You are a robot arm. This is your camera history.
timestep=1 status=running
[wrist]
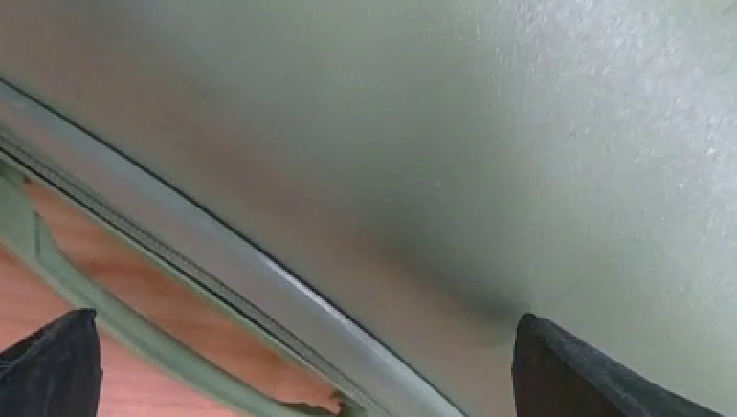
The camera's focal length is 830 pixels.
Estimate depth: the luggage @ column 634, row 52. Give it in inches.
5.5
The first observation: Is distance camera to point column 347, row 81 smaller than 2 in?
no
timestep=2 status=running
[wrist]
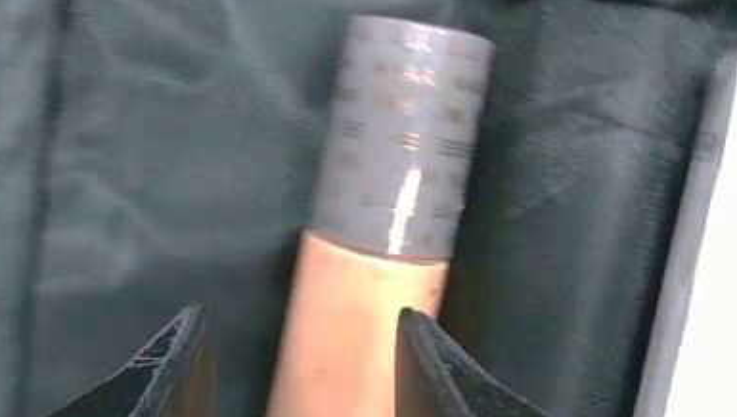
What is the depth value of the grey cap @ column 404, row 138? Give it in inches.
6.5
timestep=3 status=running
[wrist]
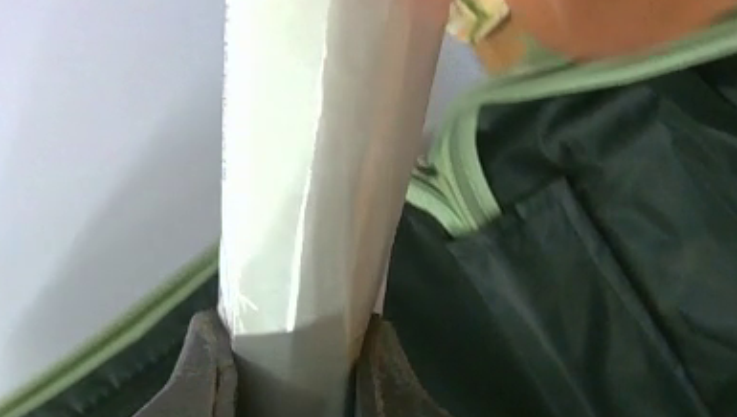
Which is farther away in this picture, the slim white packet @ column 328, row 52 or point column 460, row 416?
point column 460, row 416
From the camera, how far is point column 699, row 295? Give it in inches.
18.8
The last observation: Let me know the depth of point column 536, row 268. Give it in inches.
18.9
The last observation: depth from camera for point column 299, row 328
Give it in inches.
4.6
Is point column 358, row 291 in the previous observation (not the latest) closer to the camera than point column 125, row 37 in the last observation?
yes
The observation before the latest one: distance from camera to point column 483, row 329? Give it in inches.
6.5
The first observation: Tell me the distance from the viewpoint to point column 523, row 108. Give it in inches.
5.4
